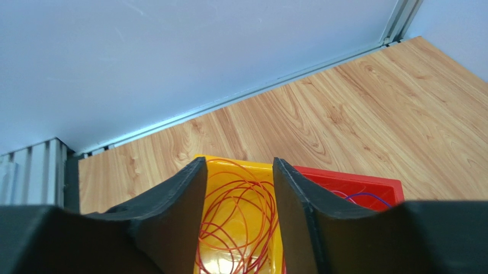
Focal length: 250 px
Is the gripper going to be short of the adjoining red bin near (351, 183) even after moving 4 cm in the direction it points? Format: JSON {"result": true}
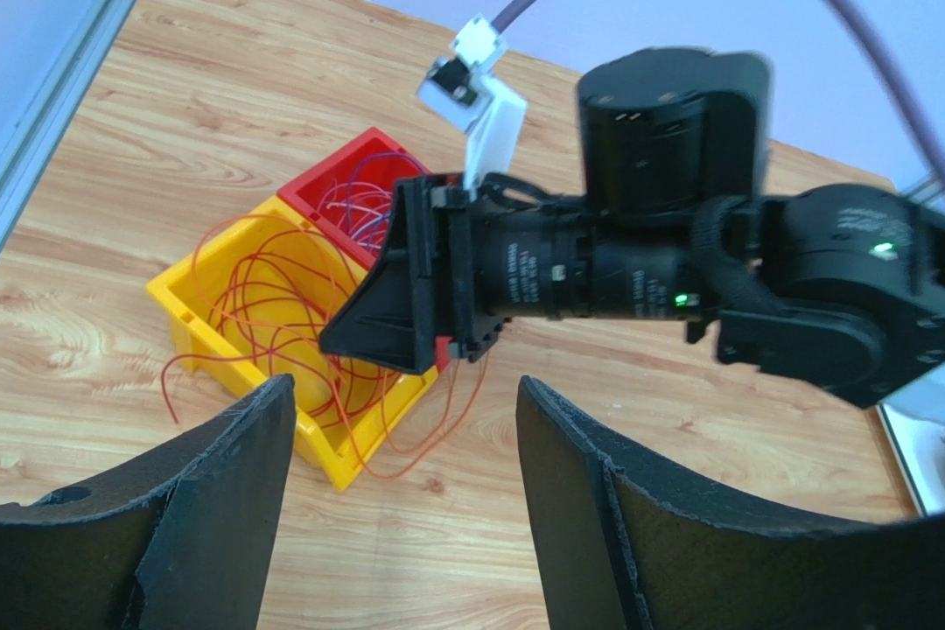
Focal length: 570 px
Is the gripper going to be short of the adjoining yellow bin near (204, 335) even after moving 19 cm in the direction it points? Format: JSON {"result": false}
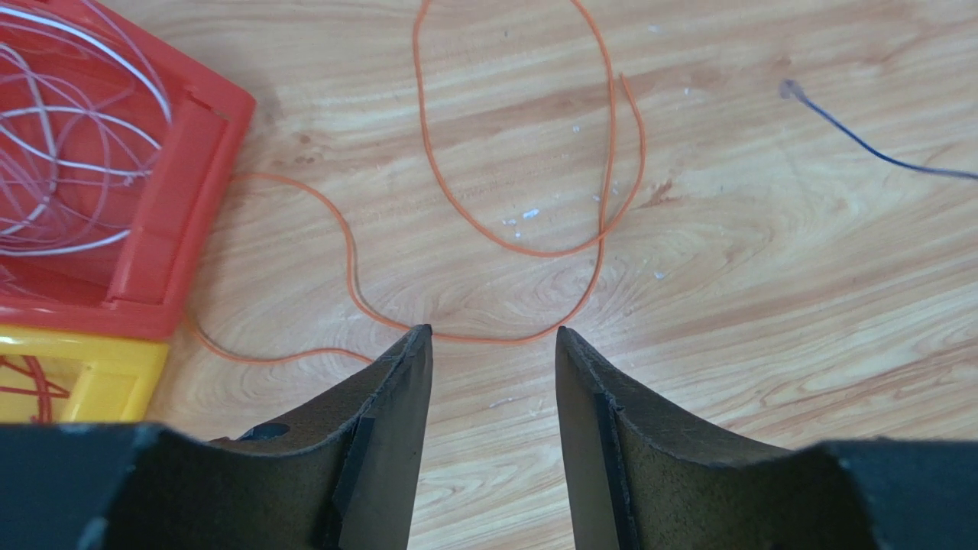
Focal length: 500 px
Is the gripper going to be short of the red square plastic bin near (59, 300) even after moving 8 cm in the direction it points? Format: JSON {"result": false}
